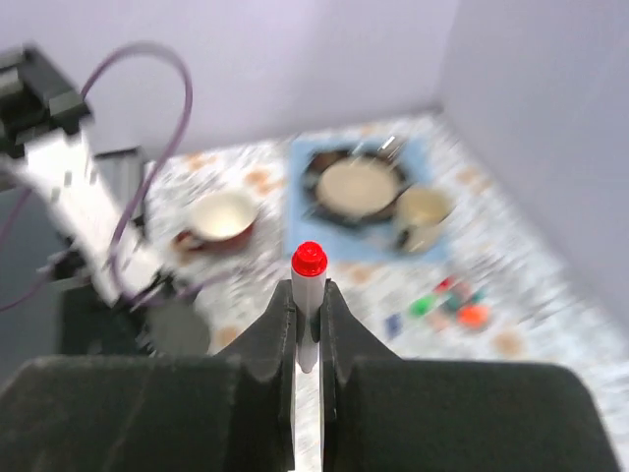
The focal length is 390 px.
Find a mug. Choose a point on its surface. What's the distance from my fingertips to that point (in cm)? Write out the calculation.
Where the fingertips would meet: at (311, 290), depth ~ 14.9 cm
Mug: at (423, 208), depth ~ 65.4 cm
Forward = object depth - fingertip depth = 65.4 - 14.9 = 50.5 cm
Right of the fingertips ~ 18.5 cm
Down from the fingertips ~ -7.2 cm
Distance = sqrt(forward**2 + right**2 + down**2) = sqrt(50.5**2 + 18.5**2 + (-7.2)**2) = 54.3 cm
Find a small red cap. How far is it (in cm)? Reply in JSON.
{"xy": [309, 261], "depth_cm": 10.1}
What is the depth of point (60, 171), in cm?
32.8
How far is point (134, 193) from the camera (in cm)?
78.7
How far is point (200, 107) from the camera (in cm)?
83.5
